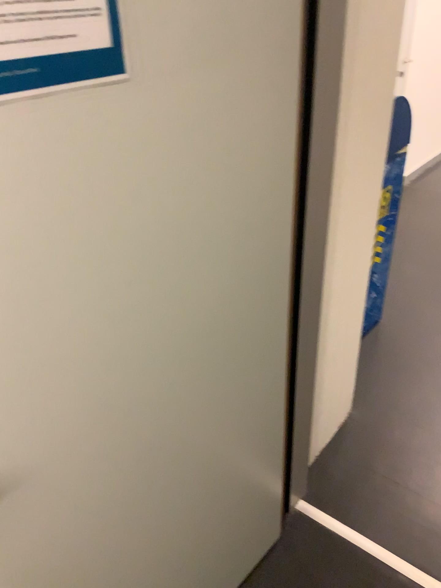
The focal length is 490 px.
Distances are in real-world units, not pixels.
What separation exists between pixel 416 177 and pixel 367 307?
1598mm

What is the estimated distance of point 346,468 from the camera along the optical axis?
1718 mm

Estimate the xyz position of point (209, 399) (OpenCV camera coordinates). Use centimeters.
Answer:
(-2, 22, 94)

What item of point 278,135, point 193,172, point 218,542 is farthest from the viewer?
point 218,542

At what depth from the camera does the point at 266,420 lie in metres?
1.14

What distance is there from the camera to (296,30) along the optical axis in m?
0.79

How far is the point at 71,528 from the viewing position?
2.50ft

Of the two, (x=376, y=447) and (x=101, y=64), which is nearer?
(x=101, y=64)

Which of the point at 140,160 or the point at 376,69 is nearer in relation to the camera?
the point at 140,160

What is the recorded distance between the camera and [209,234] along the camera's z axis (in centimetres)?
80

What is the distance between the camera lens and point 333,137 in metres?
1.02

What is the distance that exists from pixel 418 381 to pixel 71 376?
1796 millimetres

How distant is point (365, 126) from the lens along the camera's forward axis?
4.11ft

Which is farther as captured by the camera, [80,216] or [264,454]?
[264,454]

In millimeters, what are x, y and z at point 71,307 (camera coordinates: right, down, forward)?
(-192, 26, 631)

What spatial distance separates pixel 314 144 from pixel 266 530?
1.05 metres

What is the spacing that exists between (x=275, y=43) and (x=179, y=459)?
75 centimetres

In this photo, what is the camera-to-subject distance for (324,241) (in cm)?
114

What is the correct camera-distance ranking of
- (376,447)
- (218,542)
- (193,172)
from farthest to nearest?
1. (376,447)
2. (218,542)
3. (193,172)

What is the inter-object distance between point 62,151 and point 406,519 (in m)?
1.52

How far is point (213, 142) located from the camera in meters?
0.73

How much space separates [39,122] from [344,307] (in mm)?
1163

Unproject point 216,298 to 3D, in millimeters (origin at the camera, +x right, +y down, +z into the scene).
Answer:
(-6, 19, 854)
